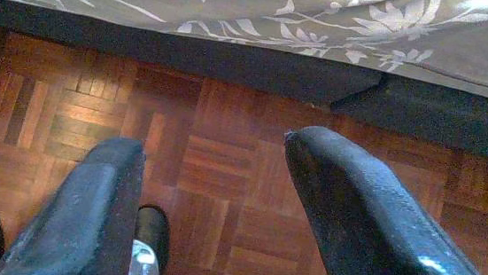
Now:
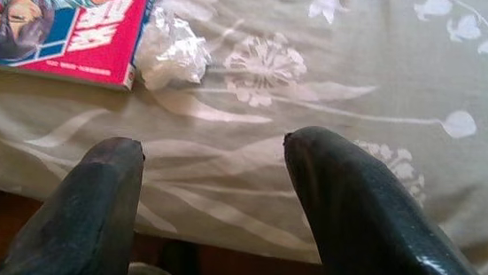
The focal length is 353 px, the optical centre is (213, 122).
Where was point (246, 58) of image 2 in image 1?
out of view
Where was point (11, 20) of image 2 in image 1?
out of view
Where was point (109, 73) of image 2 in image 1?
out of view
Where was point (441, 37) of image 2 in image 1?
out of view
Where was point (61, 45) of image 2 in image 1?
out of view
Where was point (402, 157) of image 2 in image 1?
out of view
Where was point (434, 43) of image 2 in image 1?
out of view
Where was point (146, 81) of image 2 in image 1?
out of view
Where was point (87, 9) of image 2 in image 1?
out of view
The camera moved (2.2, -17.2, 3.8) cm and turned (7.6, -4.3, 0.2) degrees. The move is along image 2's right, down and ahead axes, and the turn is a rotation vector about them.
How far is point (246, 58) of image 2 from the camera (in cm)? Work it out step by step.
In image 1: out of view, so can't triangulate
Depth ~ 25.0 cm
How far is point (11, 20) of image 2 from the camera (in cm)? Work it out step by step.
In image 1: out of view, so can't triangulate
Depth ~ 24.7 cm
